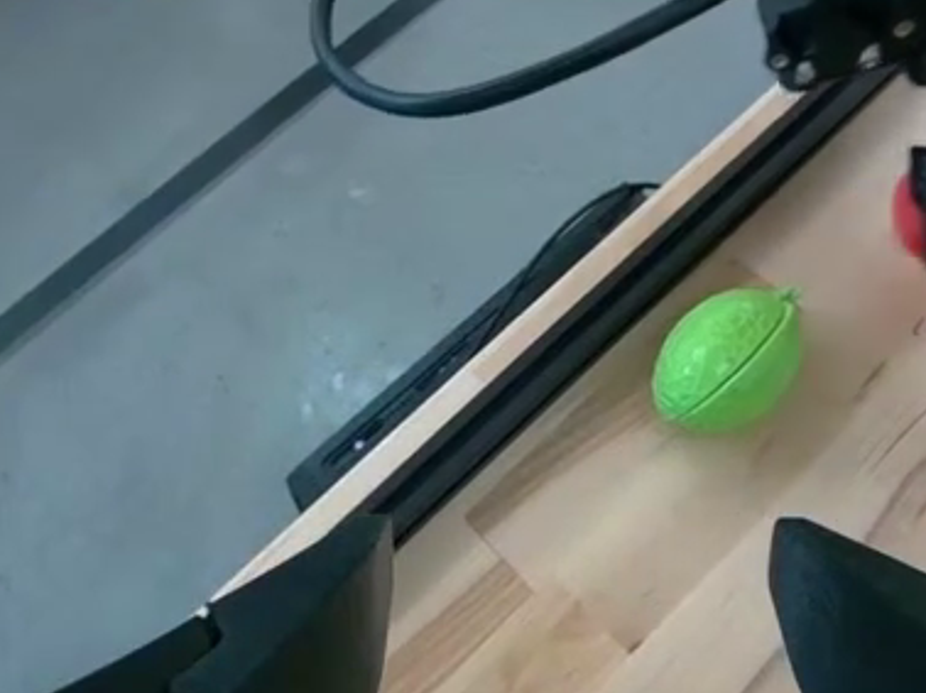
the green fruit near 728,361 side-to-side offset from the fingertips:
7.1 centimetres to the right
the dark frame rail near 559,361 along-axis offset from the fingertips:
23.1 centimetres
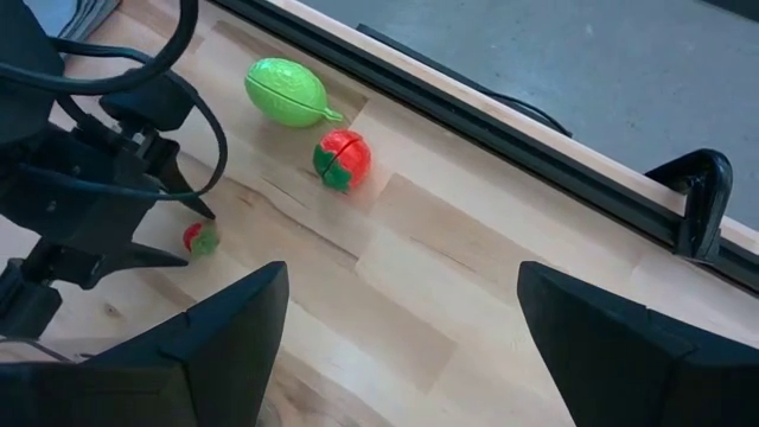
the red fruit near 342,159 side-to-side offset from the fingertips:
3.7 centimetres to the left
the red fruit near 342,159 along-axis offset from the fingertips:
18.1 centimetres
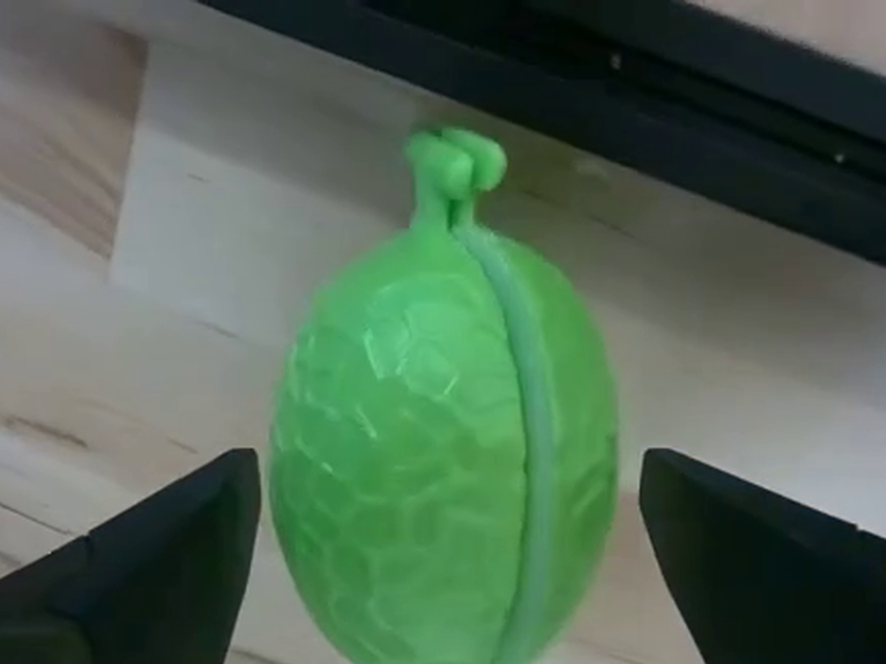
the green fruit near 449,489 side-to-side offset from the fingertips:
0.5 centimetres to the left
